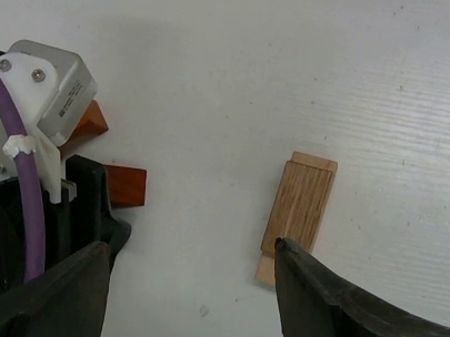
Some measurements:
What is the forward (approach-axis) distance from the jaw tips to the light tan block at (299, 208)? 8.4 cm
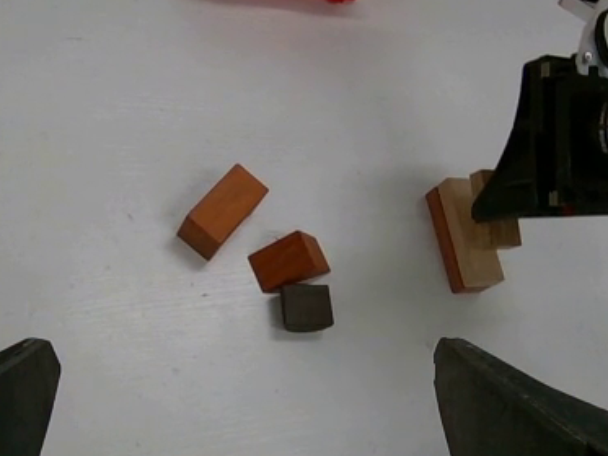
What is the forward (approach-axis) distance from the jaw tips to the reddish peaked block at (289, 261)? 20.6 cm
